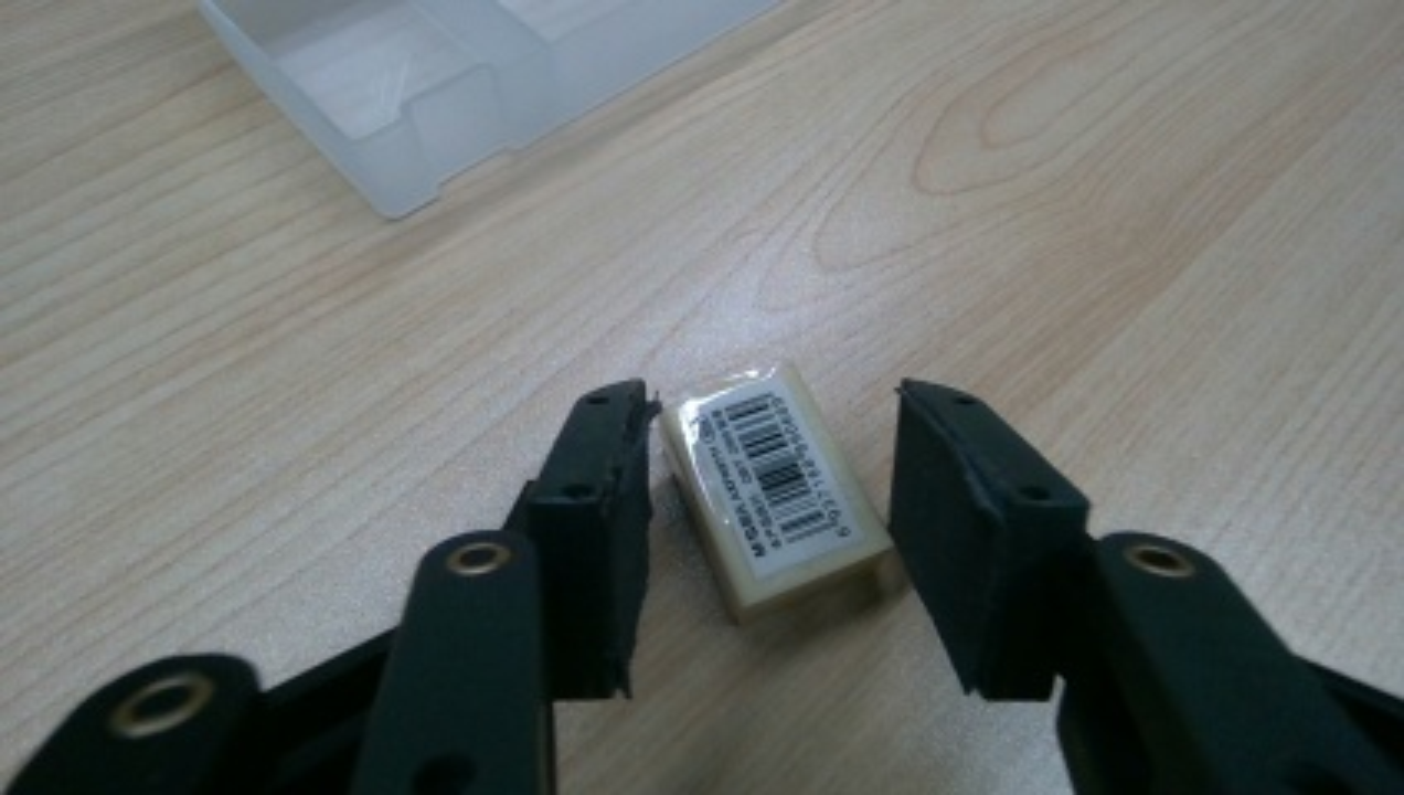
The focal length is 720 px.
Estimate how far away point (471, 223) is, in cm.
14.1
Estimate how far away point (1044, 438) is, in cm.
12.0
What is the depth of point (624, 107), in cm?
15.7
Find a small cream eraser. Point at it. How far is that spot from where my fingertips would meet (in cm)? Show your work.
Where the fingertips would meet: pixel (763, 445), depth ~ 11.4 cm
Small cream eraser: pixel (793, 531), depth ~ 10.2 cm
Ahead = object depth - fingertip depth = 10.2 - 11.4 = -1.2 cm
Right of the fingertips ~ 0.3 cm
Down from the fingertips ~ 1.1 cm
Distance = sqrt(ahead**2 + right**2 + down**2) = sqrt((-1.2)**2 + 0.3**2 + 1.1**2) = 1.7 cm
